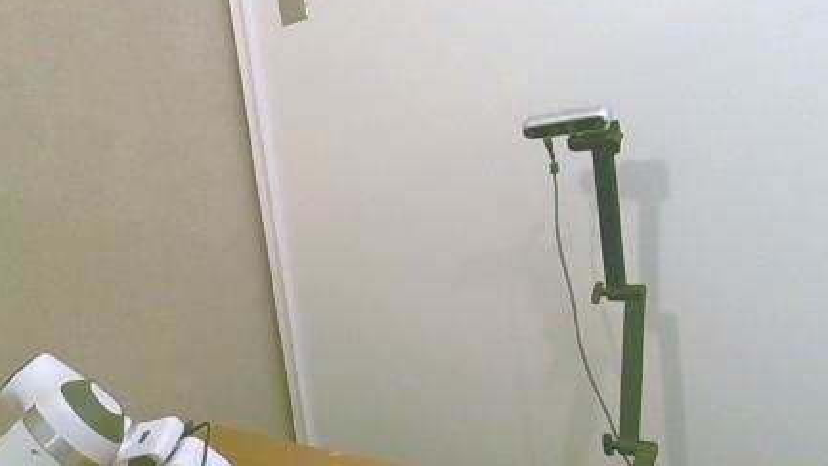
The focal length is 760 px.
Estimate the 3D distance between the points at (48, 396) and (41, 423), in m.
0.030
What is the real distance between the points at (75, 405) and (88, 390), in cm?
2.6
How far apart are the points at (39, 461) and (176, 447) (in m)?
0.162
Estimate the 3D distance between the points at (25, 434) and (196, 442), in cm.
18.9
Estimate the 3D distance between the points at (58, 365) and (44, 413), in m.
0.099
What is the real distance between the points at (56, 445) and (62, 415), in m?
0.030
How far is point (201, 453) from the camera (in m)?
0.852
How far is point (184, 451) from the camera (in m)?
0.843
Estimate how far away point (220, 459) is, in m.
0.866
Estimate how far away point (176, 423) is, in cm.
86.1
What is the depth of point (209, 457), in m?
0.855
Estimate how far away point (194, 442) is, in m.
0.858
